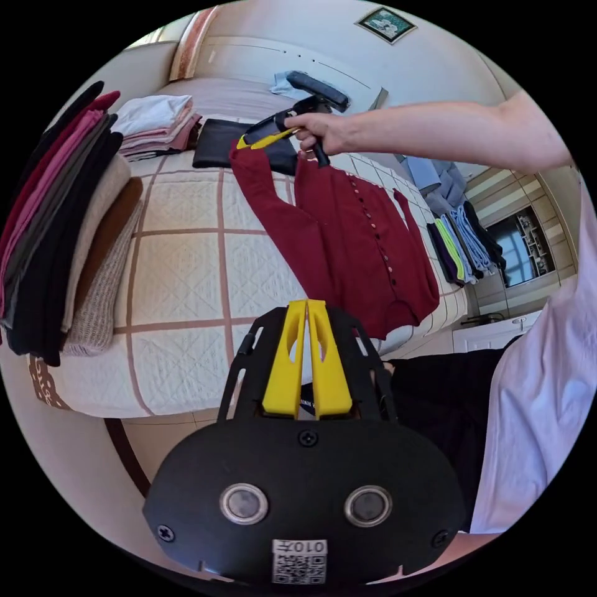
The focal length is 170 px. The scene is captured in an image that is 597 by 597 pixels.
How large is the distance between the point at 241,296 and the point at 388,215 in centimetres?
81.3

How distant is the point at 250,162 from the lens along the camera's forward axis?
480 millimetres

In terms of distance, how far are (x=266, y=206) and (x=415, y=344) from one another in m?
2.056

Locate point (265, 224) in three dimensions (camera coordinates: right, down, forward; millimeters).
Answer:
(-104, -231, 474)

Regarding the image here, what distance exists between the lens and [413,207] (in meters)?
1.021

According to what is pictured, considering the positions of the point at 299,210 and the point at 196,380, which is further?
the point at 299,210

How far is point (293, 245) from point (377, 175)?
3.252 ft

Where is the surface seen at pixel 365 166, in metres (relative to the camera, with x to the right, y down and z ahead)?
(0.418, -0.892, 0.885)

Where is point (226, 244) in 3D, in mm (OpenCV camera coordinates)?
(-198, -157, 419)

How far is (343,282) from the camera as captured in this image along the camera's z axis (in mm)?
517

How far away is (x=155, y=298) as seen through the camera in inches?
12.50

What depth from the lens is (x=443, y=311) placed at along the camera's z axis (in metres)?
0.834

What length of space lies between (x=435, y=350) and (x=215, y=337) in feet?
8.760

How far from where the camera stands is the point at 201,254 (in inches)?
15.26

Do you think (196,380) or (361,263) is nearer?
(196,380)

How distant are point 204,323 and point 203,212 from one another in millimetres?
317

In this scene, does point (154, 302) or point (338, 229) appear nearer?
point (154, 302)

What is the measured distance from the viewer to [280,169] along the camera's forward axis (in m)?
0.540

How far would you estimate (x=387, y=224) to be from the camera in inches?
28.47

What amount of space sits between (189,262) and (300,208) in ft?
1.243

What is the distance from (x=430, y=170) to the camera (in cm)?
165.8
